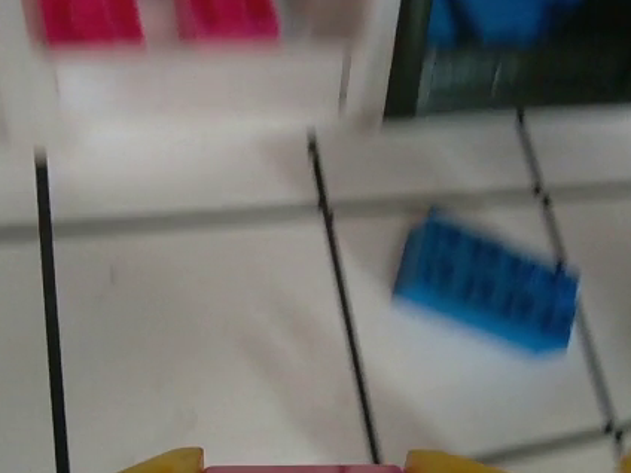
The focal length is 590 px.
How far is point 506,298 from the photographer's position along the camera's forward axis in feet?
0.696

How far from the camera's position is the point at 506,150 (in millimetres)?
261

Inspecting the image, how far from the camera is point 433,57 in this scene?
0.205m

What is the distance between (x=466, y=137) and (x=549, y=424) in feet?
0.397

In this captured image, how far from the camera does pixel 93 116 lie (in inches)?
6.85

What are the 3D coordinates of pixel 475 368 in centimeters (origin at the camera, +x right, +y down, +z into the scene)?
(6.0, 4.9, 22.1)

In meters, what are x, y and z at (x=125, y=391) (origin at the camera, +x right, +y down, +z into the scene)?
(-0.060, 0.049, 0.182)

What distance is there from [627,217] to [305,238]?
15.2 centimetres

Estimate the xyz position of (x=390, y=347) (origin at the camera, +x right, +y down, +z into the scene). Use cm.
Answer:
(2.7, 4.0, 21.4)

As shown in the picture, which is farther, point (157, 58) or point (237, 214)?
point (237, 214)

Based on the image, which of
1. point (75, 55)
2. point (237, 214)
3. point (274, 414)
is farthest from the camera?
point (237, 214)

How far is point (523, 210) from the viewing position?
253mm

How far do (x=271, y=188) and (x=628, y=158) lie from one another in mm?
174

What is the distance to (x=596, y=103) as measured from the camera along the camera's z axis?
24.4cm

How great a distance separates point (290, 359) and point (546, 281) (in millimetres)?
99

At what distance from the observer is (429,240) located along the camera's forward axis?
0.213 m

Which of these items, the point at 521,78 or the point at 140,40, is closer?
the point at 140,40

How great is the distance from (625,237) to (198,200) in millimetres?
187

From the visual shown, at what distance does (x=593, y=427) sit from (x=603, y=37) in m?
0.151

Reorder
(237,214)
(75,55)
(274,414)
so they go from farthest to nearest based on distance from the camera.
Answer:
(237,214) > (274,414) > (75,55)

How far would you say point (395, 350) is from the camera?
0.214m

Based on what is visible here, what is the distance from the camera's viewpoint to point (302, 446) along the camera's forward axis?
19.2 centimetres

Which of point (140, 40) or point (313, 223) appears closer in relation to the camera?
point (140, 40)
